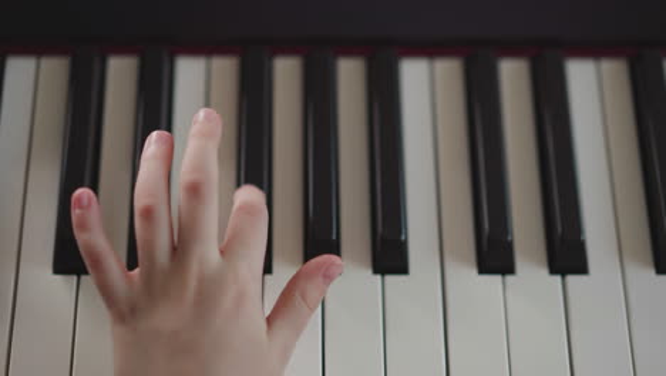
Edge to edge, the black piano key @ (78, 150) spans 0.5 inches.
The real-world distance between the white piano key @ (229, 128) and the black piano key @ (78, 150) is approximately 2.4 inches.
